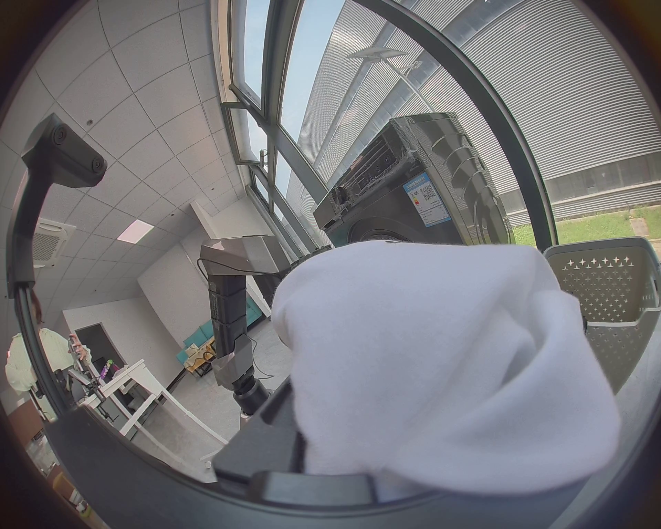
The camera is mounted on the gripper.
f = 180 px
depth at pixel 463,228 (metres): 0.32
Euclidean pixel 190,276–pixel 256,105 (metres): 4.14
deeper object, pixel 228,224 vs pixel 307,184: pixel 228,224
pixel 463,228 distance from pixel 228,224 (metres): 4.85
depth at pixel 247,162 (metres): 2.89
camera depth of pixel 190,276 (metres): 3.84
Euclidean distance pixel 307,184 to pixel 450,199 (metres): 1.61
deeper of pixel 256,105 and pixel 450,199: pixel 256,105
